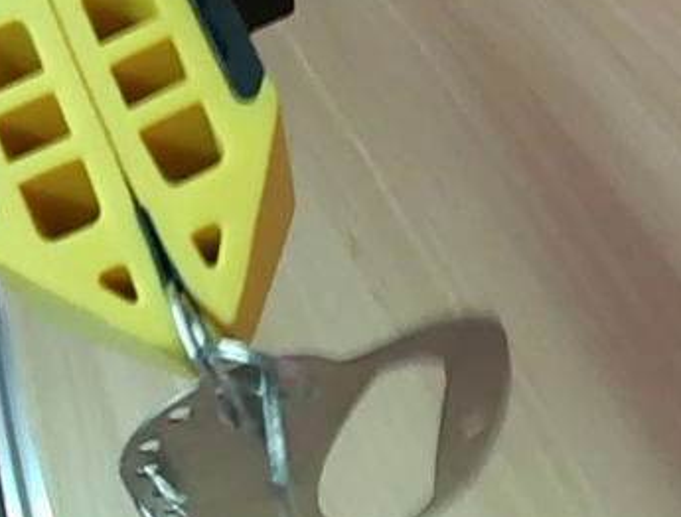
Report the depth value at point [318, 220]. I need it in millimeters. Approximately 568 millimeters
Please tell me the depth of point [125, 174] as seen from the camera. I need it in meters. Approximately 0.11 meters
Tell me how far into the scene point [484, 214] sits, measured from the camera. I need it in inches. Approximately 22 inches
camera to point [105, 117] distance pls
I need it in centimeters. Approximately 11 centimeters
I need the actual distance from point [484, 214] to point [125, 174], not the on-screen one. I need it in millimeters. Approximately 472 millimeters
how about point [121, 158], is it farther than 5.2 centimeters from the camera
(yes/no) Yes
